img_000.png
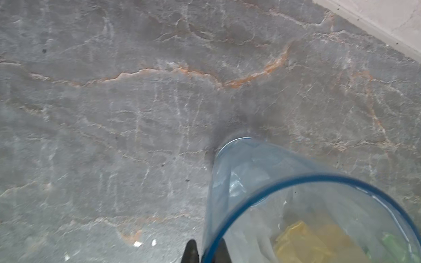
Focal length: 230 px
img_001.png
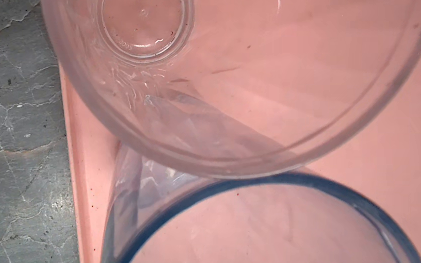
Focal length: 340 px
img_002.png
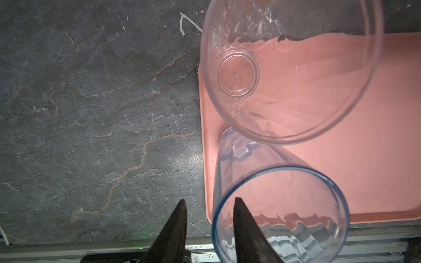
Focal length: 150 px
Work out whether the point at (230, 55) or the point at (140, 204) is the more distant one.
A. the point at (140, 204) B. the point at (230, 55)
A. the point at (140, 204)
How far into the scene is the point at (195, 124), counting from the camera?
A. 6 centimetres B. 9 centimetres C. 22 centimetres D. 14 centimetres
C. 22 centimetres
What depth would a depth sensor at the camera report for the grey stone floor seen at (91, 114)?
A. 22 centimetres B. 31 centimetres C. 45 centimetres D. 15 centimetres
A. 22 centimetres
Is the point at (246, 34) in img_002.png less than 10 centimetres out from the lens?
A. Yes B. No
B. No
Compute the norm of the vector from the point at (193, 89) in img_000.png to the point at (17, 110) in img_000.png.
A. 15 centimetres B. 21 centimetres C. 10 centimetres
A. 15 centimetres
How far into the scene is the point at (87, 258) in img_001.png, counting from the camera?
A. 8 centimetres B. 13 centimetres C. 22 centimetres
C. 22 centimetres
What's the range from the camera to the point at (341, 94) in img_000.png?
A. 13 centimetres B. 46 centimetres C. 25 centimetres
C. 25 centimetres
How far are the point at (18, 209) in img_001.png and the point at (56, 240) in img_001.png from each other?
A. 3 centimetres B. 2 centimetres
A. 3 centimetres
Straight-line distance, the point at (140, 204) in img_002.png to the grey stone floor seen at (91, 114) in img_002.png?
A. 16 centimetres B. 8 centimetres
A. 16 centimetres
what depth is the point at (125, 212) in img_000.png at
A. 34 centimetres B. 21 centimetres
B. 21 centimetres
